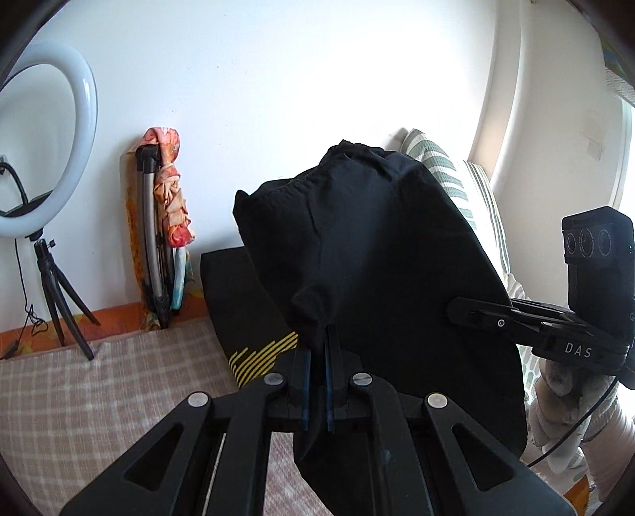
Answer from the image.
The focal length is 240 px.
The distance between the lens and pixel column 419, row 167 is 178 millimeters.
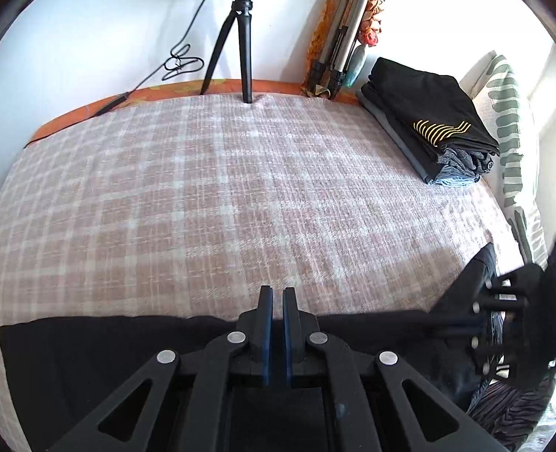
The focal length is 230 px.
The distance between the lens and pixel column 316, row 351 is 65 millimeters.
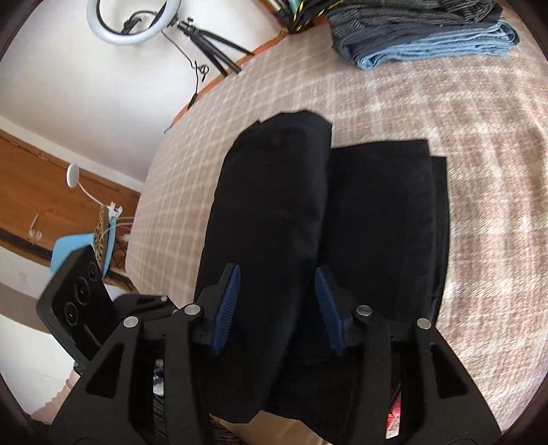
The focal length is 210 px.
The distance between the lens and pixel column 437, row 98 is 124 millimeters.
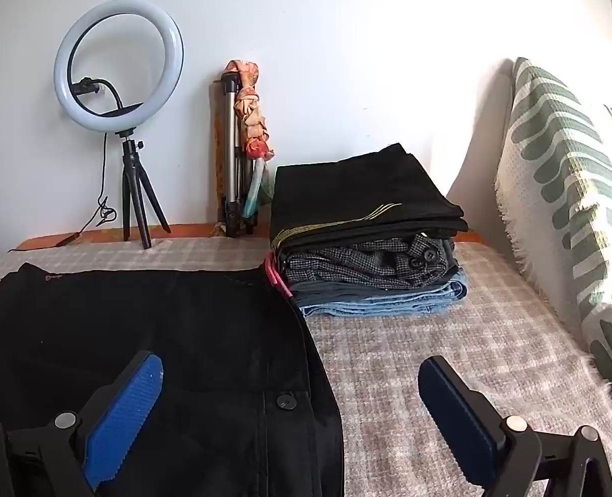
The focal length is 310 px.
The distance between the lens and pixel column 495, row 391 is 250 millimeters.
